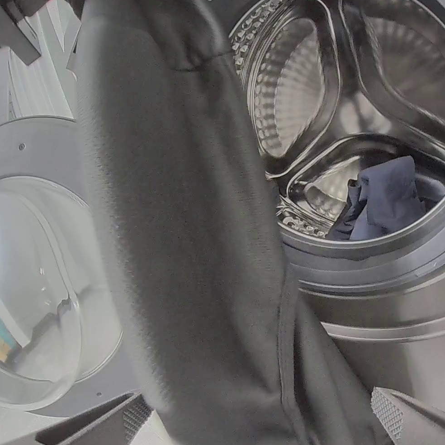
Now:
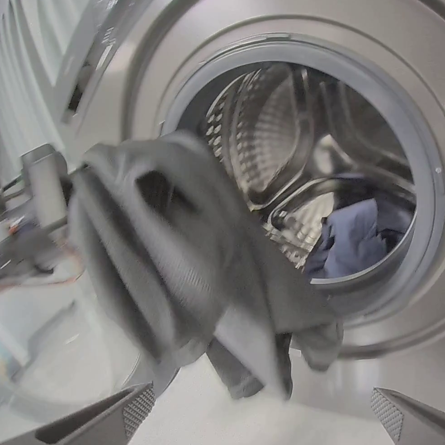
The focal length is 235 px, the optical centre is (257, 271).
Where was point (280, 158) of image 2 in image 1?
[302, 118]
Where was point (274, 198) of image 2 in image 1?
[292, 165]
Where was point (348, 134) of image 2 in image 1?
[379, 89]
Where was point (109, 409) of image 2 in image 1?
on the gripper
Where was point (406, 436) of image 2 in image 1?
on the gripper
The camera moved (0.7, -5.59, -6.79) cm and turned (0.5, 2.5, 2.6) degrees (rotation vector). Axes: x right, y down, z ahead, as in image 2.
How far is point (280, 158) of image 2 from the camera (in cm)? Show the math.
Match in image 1: (302, 118)
Lens distortion: too large to triangulate
Estimated depth ≈ 49.3 cm
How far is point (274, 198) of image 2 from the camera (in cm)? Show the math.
Match in image 1: (292, 165)
Lens distortion: too large to triangulate
Estimated depth ≈ 56.8 cm
